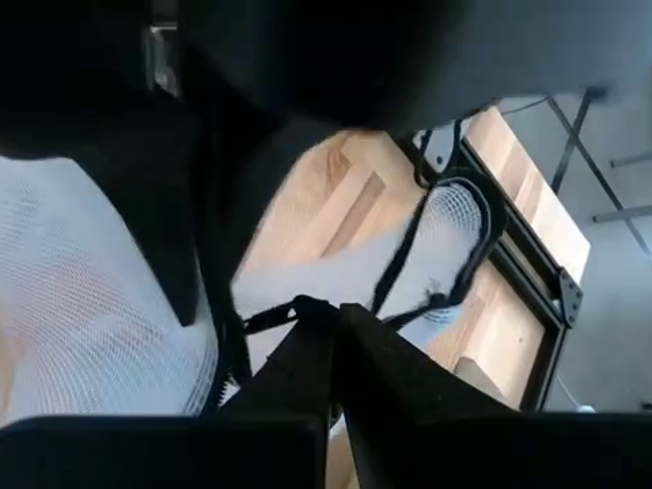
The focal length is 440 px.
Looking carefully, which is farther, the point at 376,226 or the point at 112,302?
the point at 376,226

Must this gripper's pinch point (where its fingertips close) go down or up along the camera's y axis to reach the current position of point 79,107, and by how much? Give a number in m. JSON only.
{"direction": "up", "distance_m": 0.040}

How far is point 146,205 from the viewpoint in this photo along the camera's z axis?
0.091 m

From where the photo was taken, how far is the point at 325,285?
407 mm

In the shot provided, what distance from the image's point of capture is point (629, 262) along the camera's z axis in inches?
111.67

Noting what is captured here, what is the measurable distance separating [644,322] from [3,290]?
133.54 inches

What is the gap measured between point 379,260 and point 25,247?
12.09 inches

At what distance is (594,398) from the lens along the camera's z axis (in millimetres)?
2381

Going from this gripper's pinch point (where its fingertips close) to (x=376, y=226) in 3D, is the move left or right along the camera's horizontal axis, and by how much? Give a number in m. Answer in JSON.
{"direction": "right", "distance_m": 0.049}

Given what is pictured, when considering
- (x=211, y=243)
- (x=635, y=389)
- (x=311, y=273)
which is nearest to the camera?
(x=211, y=243)

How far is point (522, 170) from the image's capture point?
2.059 feet

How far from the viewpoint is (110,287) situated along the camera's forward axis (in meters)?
0.271

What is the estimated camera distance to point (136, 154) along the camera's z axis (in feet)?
0.257

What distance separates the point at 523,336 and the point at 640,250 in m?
2.950

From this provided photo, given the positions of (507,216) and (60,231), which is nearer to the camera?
(60,231)

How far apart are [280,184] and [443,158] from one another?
1.342ft

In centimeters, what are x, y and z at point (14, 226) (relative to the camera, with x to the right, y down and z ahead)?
(-19.5, -1.1, 26.0)

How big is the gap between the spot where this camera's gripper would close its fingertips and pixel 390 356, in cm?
3.6

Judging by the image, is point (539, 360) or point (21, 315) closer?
point (21, 315)

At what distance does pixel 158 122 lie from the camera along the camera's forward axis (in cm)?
7.3

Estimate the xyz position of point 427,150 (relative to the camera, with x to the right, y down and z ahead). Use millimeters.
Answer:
(106, -100, 476)

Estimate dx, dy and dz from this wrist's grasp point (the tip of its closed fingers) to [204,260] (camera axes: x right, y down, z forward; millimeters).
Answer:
(-35, -15, 6)

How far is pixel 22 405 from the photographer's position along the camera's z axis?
0.827ft

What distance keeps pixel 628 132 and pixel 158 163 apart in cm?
371.6

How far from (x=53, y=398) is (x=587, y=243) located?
0.730 m

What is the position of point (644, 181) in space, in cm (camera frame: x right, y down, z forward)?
(214.8, -42.8, 313.1)

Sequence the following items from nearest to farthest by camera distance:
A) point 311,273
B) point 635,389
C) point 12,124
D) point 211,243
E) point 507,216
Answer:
point 12,124, point 211,243, point 311,273, point 507,216, point 635,389
